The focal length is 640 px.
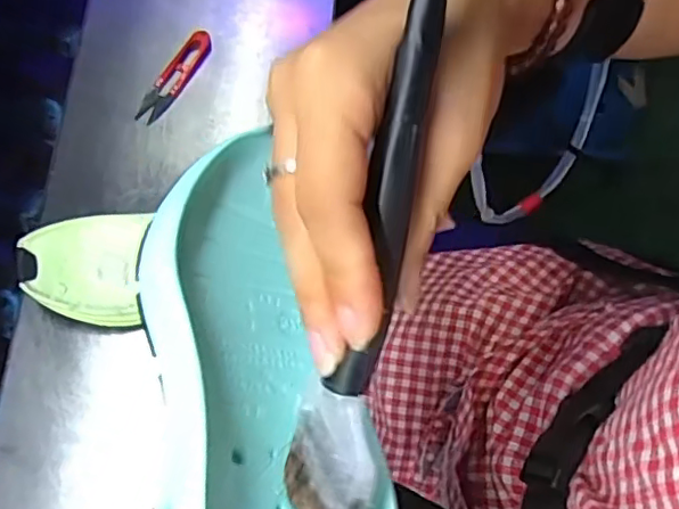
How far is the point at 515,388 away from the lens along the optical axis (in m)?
0.413

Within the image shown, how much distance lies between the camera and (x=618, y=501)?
0.922ft

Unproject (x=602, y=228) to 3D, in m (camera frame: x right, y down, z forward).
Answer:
(0.517, -0.052, 1.269)

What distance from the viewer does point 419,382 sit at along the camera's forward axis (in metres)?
0.475

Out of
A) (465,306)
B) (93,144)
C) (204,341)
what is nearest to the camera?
(204,341)

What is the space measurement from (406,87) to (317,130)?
0.091 ft

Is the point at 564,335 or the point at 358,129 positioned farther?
the point at 564,335

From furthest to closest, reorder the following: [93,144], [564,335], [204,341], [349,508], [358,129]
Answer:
[93,144], [564,335], [204,341], [349,508], [358,129]

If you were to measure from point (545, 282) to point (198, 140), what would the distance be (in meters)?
0.316

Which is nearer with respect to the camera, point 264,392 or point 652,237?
point 264,392

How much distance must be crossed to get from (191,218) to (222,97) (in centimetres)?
36.4

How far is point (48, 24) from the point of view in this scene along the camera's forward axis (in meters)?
0.678

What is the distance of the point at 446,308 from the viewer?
0.472m

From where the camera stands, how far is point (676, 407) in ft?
0.799

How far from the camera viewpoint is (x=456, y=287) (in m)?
0.486

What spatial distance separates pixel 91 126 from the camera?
1.884 ft

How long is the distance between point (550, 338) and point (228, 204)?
0.852ft

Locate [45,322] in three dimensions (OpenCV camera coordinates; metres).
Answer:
(-0.239, 0.055, 0.516)

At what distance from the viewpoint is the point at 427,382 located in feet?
1.557

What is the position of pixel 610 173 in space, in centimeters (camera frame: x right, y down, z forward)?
(50.6, -15.1, 120.6)

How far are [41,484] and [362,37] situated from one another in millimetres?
442

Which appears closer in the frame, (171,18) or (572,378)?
(572,378)

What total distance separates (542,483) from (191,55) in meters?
0.468
